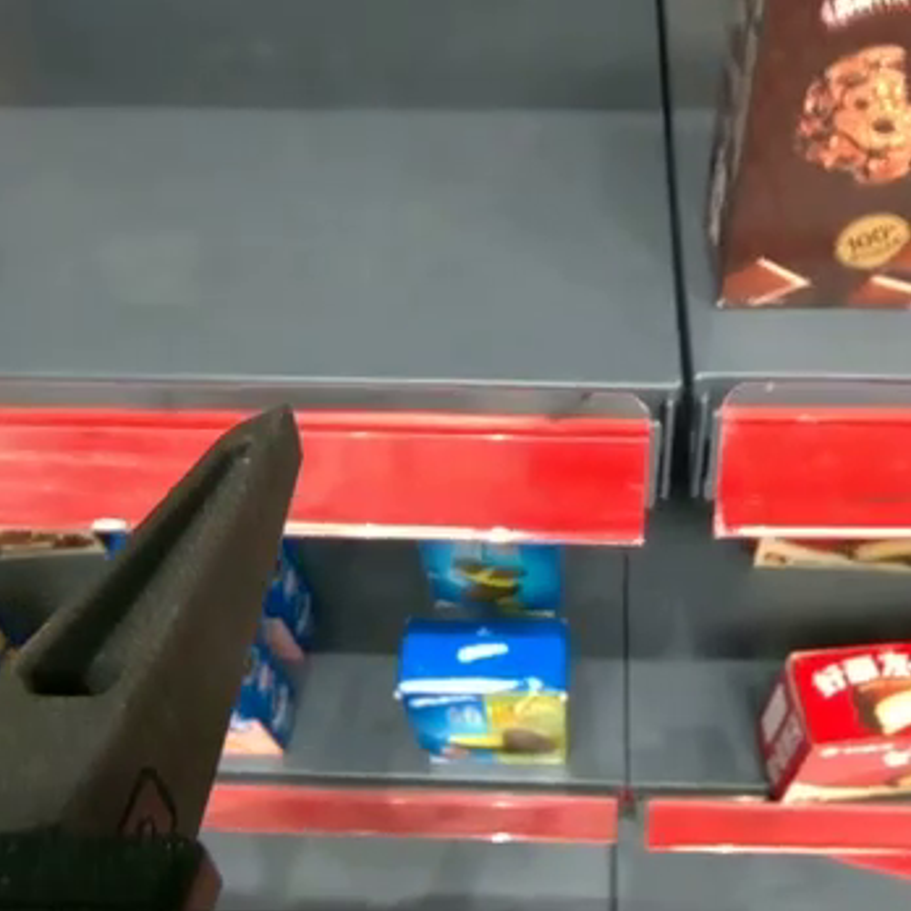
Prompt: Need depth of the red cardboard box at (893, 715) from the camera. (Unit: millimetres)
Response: 467

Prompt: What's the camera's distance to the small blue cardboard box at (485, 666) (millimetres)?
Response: 473

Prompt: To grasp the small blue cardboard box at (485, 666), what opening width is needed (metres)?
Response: 0.093

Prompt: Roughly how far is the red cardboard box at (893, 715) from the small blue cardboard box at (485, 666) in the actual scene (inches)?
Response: 8.8

